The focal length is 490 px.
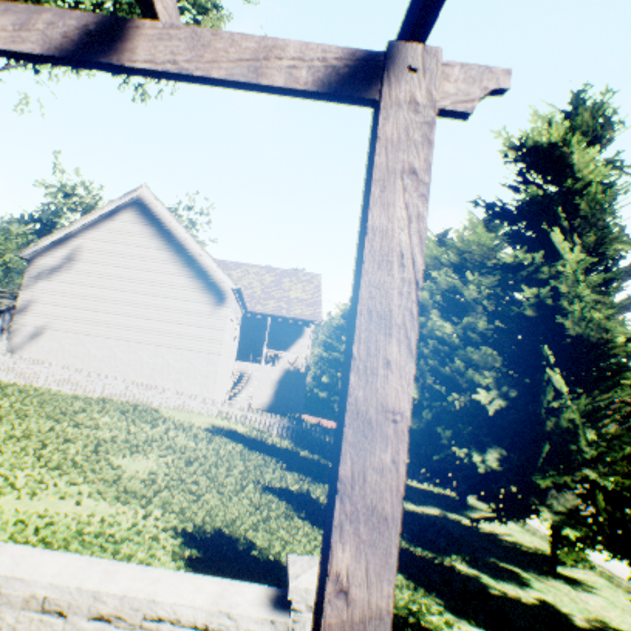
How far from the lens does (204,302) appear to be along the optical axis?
938 inches

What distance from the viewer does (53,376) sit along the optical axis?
21317mm

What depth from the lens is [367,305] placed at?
1316mm

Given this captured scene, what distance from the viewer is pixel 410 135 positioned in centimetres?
138

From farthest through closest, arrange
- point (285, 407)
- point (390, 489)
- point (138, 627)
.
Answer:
point (285, 407)
point (138, 627)
point (390, 489)

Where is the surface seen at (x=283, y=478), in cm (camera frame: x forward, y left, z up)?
(1396, 93, -440)

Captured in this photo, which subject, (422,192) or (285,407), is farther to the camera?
(285,407)

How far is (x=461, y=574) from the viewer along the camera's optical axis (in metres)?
11.0

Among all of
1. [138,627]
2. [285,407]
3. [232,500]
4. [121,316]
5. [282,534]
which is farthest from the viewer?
[285,407]

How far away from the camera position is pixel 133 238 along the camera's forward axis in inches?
938

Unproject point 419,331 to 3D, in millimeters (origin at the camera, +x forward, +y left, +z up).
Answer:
(23176, -4636, -628)

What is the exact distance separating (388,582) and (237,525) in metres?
8.50

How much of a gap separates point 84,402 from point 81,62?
60.7 ft

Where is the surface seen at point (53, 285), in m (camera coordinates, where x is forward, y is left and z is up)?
(23.21, 12.94, 1.52)

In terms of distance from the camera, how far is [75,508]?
749 cm

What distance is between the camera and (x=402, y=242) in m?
1.34

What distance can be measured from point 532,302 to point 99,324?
752 inches

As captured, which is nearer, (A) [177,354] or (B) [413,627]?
(B) [413,627]

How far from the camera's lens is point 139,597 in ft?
8.98

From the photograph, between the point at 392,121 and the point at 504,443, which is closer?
the point at 392,121

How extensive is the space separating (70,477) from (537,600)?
9.24 meters

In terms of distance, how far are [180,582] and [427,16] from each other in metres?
2.98

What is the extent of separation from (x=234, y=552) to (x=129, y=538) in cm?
164
